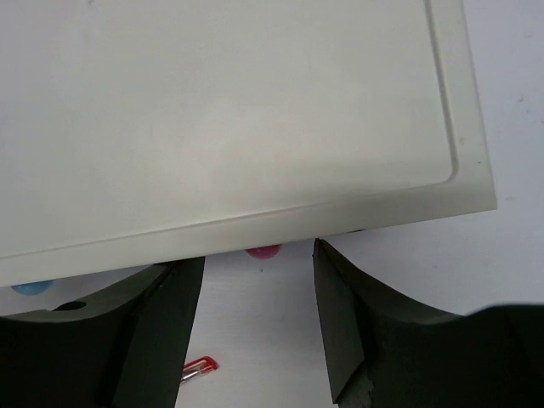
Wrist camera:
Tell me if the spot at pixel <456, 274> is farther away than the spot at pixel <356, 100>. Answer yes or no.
Yes
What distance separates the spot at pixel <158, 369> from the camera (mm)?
91 mm
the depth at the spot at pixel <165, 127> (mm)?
107 mm
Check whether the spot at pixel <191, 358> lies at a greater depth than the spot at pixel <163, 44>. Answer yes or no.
Yes
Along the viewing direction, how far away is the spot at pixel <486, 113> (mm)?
249 mm
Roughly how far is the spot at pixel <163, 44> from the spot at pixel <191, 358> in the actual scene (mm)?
245 mm
